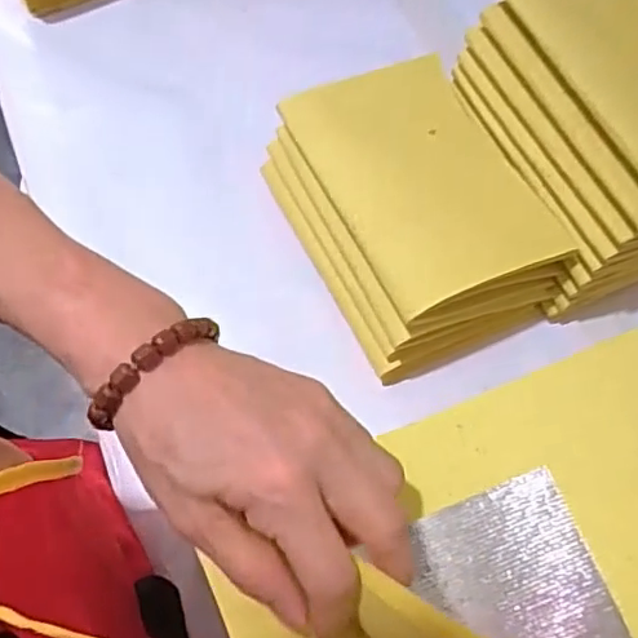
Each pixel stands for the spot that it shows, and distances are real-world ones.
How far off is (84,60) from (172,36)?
68 mm

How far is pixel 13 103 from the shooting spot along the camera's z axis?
1.709 feet

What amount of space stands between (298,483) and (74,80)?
0.415 m

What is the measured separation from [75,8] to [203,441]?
1.459 feet

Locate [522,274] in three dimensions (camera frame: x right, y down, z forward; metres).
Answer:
(0.109, -0.024, 0.396)

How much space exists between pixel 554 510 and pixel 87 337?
0.683 feet

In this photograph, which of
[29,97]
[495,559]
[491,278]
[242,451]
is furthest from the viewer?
[29,97]

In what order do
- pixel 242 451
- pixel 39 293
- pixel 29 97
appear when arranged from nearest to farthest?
pixel 242 451
pixel 39 293
pixel 29 97

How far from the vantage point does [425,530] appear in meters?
0.314

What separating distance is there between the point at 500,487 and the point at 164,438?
158mm

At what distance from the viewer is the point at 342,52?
22.38 inches

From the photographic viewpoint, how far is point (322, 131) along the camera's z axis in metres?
0.439

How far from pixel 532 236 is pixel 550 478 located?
142 millimetres

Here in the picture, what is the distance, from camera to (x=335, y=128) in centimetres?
44.0

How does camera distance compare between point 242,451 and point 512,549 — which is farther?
point 512,549

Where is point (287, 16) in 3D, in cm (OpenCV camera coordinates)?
(-2.4, -22.6, 55.4)

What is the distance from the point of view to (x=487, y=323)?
1.435 ft

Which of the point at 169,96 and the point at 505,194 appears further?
the point at 169,96

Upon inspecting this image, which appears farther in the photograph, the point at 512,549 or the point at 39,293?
the point at 512,549

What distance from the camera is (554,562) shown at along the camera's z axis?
0.309 m

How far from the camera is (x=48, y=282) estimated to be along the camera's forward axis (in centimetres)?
26.3

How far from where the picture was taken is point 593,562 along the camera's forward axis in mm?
308

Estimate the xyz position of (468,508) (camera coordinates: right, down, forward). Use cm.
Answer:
(6.5, 8.3, 31.7)
